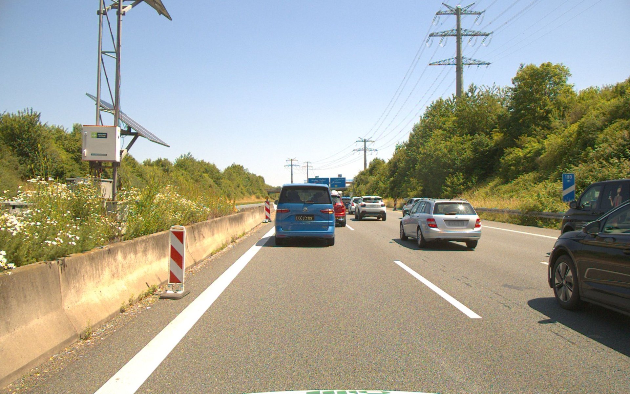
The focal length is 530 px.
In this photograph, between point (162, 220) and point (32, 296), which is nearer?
point (32, 296)

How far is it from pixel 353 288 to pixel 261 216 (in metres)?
24.7

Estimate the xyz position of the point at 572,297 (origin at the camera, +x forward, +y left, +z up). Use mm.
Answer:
(7315, -3487, -1360)

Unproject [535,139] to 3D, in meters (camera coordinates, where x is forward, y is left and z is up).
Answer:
(48.47, -19.67, 4.75)

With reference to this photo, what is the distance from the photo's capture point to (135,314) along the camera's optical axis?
6.83 metres

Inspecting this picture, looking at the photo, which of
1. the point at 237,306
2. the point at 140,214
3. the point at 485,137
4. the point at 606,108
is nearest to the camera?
the point at 237,306

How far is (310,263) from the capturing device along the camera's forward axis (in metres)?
12.2

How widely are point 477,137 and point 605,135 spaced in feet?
83.5

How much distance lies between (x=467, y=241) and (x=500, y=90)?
5318cm

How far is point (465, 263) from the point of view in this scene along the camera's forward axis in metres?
12.3

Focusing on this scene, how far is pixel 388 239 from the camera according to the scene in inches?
751

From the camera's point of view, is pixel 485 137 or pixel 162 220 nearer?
pixel 162 220

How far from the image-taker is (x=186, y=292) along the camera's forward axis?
317 inches

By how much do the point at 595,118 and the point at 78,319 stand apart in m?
37.9

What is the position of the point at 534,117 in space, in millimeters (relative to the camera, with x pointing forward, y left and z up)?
(54482, -21981, 7494)

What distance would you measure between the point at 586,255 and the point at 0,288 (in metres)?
6.58

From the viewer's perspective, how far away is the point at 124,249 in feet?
24.5

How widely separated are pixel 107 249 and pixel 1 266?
2959 millimetres

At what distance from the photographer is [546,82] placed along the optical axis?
165 ft

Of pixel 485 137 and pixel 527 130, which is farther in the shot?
pixel 485 137

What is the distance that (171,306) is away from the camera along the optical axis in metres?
7.40

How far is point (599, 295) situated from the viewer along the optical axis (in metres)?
6.56

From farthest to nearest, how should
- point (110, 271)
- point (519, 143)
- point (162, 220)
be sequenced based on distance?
point (519, 143)
point (162, 220)
point (110, 271)
